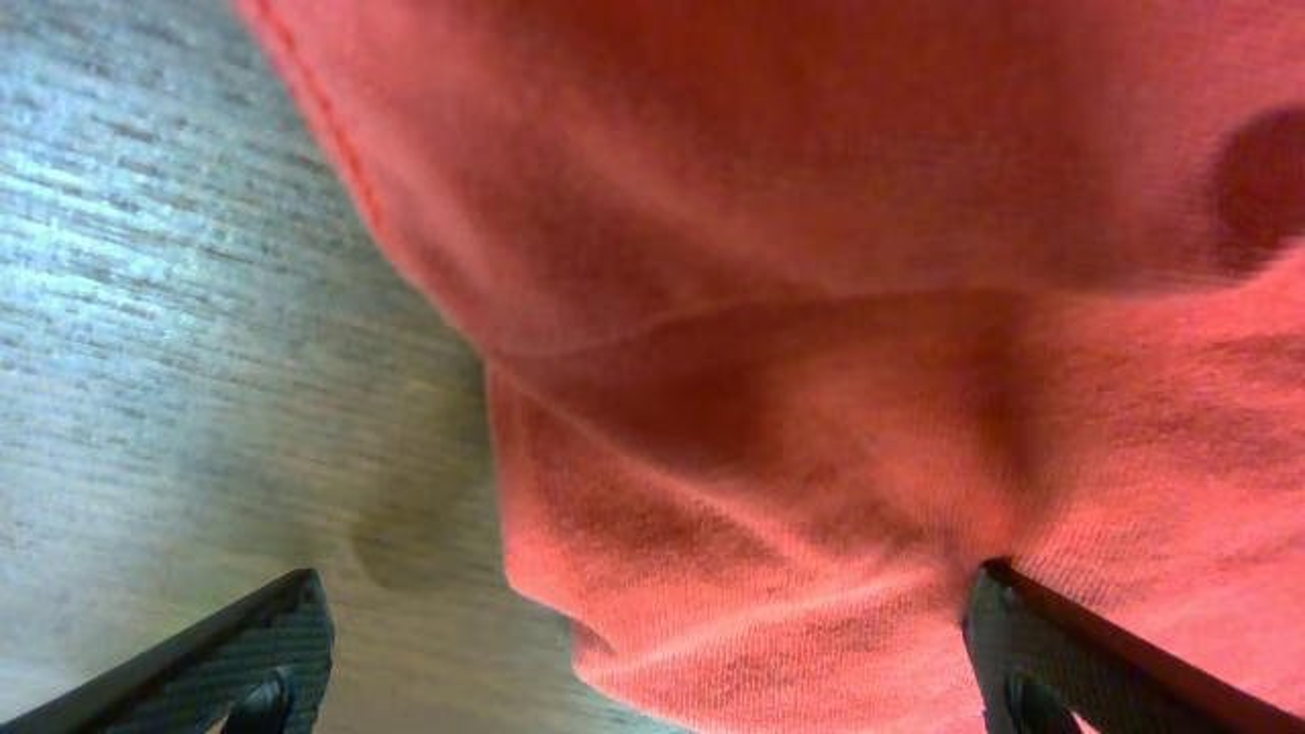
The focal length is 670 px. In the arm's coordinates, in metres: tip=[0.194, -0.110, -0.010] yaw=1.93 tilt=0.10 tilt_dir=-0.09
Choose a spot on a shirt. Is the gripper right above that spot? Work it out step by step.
Shirt: at (818, 408)
Where the gripper would land: (648, 603)
Error right in the image ≈ 0.020 m
Error up in the image ≈ 0.033 m
Image right, in the arm's axes = (cos(yaw), sin(yaw)) = (cos(1.93), sin(1.93)) = (-0.352, 0.936)
Image up, in the arm's axes = (-sin(yaw), cos(yaw)) = (-0.936, -0.352)
Move = error right × image right + error up × image up = 0.020 × (-0.352, 0.936) + 0.033 × (-0.936, -0.352) = (-0.038, 0.007) m
Goal = tip + move = (0.194, -0.110) + (-0.038, 0.007) = (0.156, -0.103) m
Length of the move = √((-0.038)² + 0.007²) = 0.039 m
Lined up (within 0.02 m)? 0.039 ≥ 0.02, so no
